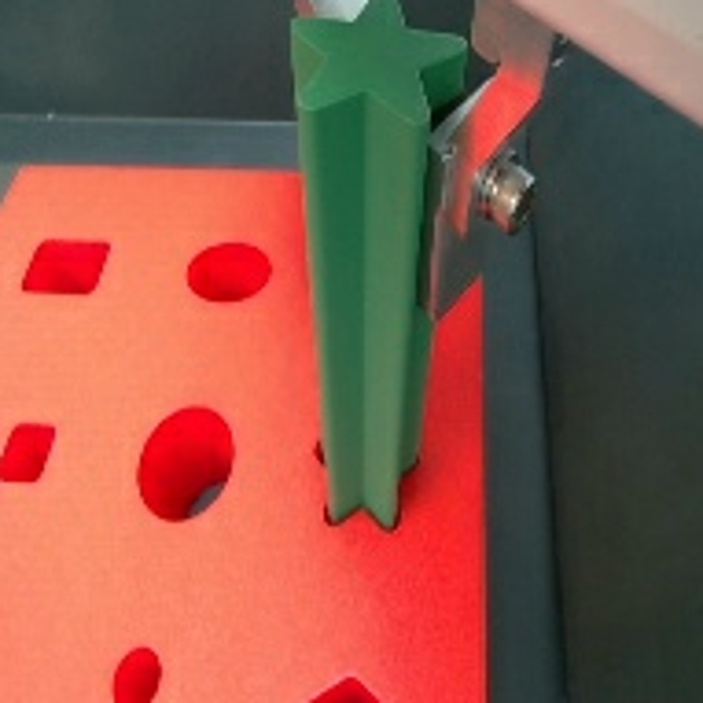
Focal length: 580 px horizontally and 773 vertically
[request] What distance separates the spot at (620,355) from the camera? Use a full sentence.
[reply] The spot at (620,355) has a depth from the camera of 22.7 centimetres.
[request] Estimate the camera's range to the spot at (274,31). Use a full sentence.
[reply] The spot at (274,31) appears at a camera distance of 34.8 centimetres.
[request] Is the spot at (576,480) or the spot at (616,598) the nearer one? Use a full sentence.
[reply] Between the spot at (616,598) and the spot at (576,480), the nearer to the camera turns out to be the spot at (616,598).
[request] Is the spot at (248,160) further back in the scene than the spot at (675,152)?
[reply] yes
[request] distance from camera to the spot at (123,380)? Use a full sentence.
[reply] Looking through the camera, the spot at (123,380) is about 23.0 centimetres away.
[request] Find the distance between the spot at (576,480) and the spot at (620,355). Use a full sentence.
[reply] The straight-line distance between the spot at (576,480) and the spot at (620,355) is 4.2 centimetres.
